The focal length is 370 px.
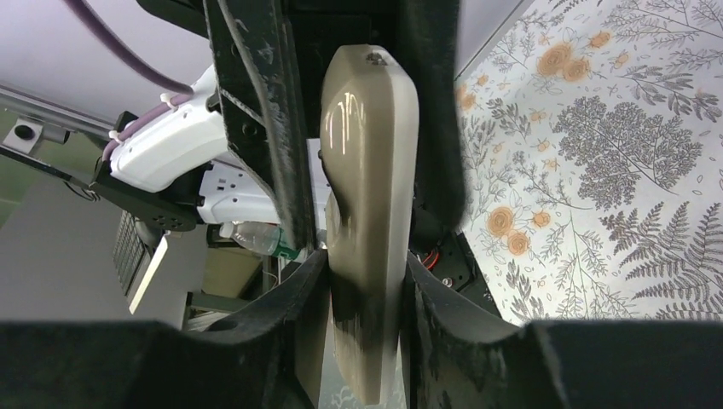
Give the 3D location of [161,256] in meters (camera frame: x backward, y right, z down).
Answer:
(-0.652, -0.362, 0.084)

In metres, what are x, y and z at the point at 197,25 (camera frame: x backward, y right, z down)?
(-0.224, -0.103, -0.112)

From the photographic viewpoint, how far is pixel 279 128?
101 mm

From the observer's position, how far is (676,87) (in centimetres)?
34.6

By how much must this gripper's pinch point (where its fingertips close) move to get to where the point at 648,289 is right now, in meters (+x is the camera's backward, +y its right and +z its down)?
(-0.170, 0.249, 0.052)

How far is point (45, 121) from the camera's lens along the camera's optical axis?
628 millimetres

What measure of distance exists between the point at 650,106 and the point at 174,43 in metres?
0.654

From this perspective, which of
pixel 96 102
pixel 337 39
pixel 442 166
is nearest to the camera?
pixel 442 166

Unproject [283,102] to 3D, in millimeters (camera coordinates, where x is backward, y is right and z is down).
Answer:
(-102, -23, -29)

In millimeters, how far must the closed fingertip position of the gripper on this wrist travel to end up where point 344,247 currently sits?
41

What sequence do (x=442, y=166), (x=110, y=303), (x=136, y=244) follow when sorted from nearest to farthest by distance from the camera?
(x=442, y=166) < (x=136, y=244) < (x=110, y=303)

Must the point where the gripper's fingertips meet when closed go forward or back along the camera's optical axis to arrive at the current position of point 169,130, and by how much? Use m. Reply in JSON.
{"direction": "forward", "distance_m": 0.168}

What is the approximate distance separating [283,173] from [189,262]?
2524 millimetres

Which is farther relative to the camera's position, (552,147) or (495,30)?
(495,30)

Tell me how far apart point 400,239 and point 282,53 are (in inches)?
2.49

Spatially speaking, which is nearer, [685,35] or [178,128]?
[178,128]

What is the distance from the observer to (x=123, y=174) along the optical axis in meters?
0.366

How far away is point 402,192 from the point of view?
96 millimetres

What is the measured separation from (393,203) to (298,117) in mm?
37

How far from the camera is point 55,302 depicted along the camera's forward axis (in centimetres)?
172.3

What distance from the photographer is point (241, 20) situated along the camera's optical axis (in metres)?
0.106

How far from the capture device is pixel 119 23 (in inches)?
21.94

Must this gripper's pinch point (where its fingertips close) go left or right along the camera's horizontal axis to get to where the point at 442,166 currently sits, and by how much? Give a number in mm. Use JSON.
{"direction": "right", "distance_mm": 24}

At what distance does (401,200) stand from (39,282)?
7.491ft

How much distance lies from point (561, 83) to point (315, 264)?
45.4 centimetres

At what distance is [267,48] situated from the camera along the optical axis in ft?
0.345
